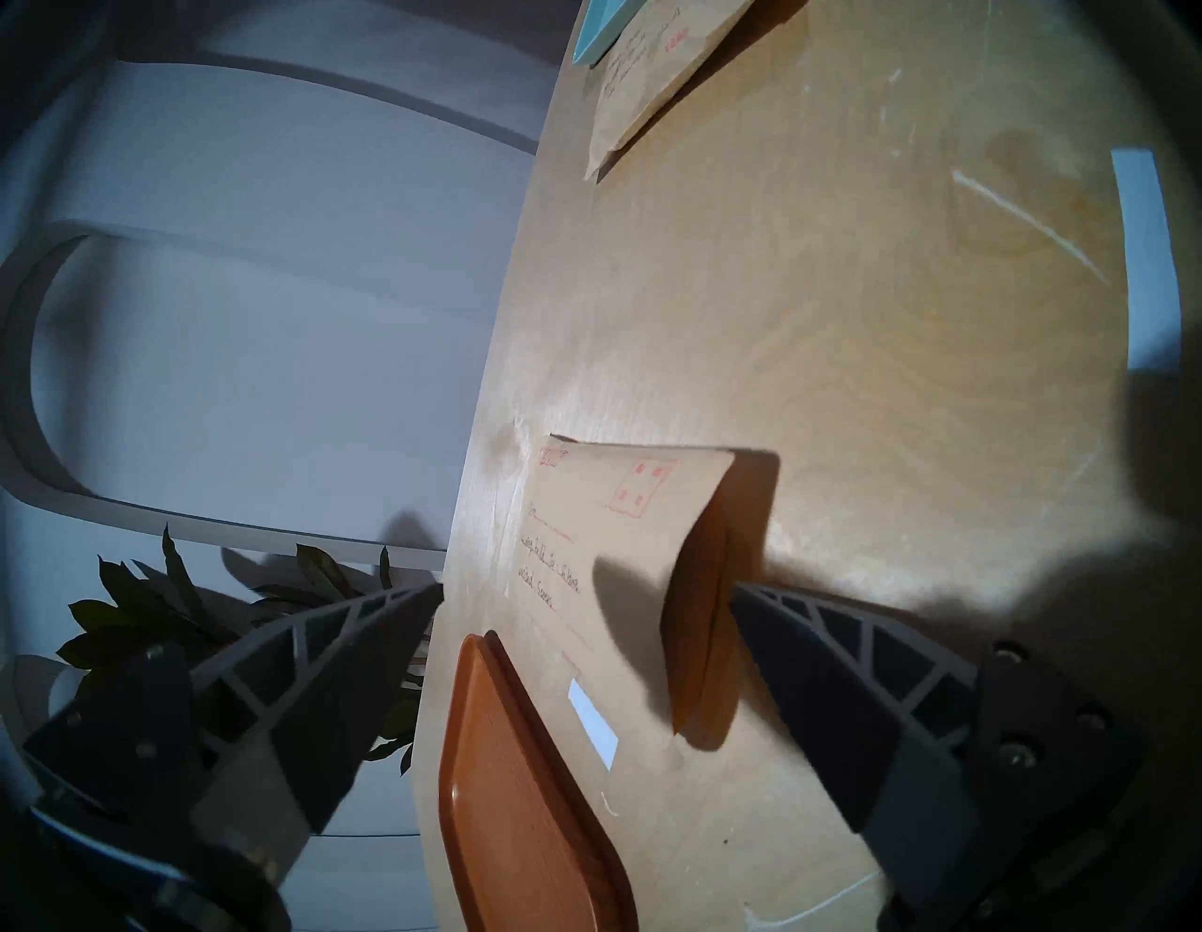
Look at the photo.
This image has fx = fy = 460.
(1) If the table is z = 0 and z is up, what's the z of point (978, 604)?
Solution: about 0.0 cm
